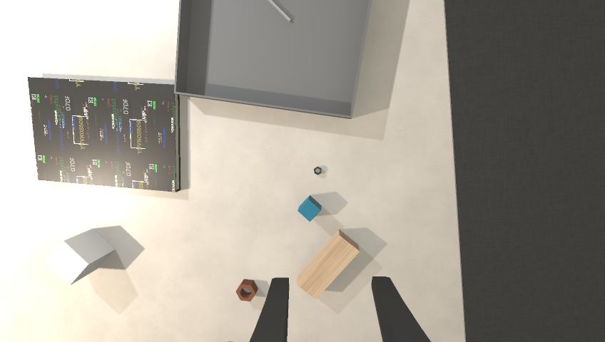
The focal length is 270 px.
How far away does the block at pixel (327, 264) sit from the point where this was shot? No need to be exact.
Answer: Around 354mm.
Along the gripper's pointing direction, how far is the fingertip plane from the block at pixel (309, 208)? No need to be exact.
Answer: Around 202mm.
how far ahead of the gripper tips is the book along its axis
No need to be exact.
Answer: Around 270mm.
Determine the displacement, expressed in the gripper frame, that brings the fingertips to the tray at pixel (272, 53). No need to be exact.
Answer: 50mm to the left, then 61mm up, then 292mm forward.
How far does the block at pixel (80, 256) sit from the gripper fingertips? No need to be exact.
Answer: Around 407mm.
